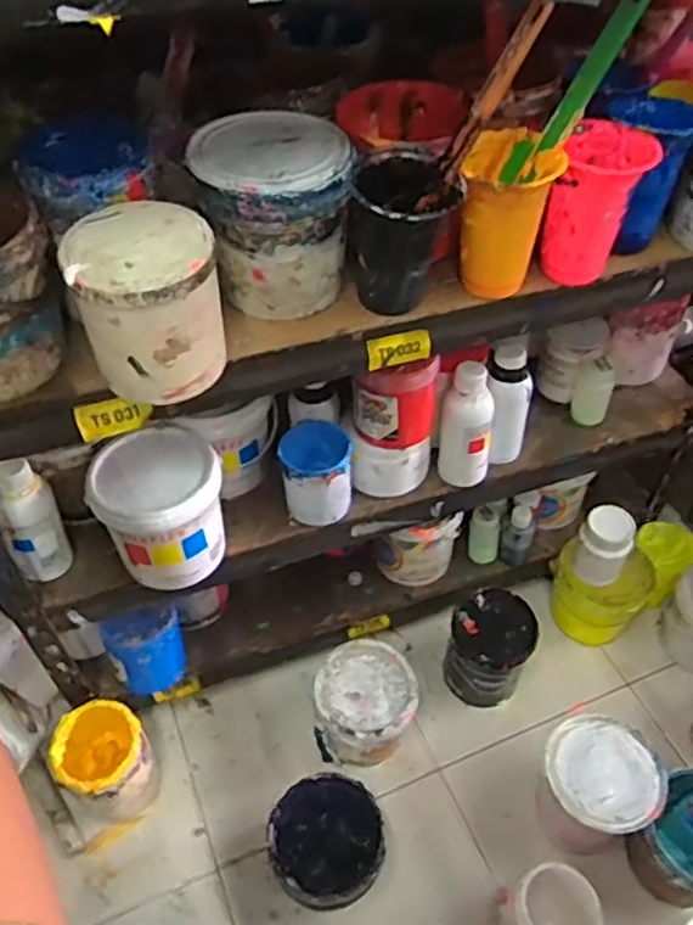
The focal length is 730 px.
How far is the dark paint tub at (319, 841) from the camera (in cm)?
83.5
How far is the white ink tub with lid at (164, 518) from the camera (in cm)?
75.7
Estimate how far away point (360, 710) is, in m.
0.895
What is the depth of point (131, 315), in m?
0.507
